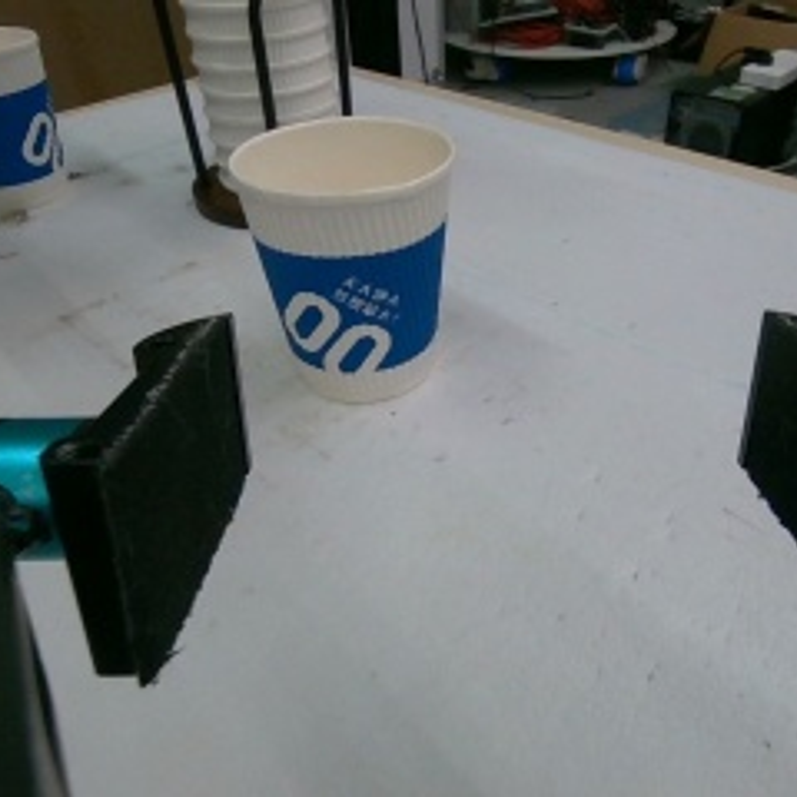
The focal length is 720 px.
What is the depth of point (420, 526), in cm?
23.6
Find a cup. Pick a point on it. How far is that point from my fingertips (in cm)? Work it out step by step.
Where the fingertips would meet: at (495, 439), depth ~ 11.2 cm
Cup: at (343, 174), depth ~ 28.8 cm
Forward = object depth - fingertip depth = 28.8 - 11.2 = 17.6 cm
Right of the fingertips ~ -4.6 cm
Down from the fingertips ~ -9.5 cm
Distance = sqrt(forward**2 + right**2 + down**2) = sqrt(17.6**2 + (-4.6)**2 + (-9.5)**2) = 20.5 cm
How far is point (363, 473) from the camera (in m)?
0.26
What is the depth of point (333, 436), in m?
0.27
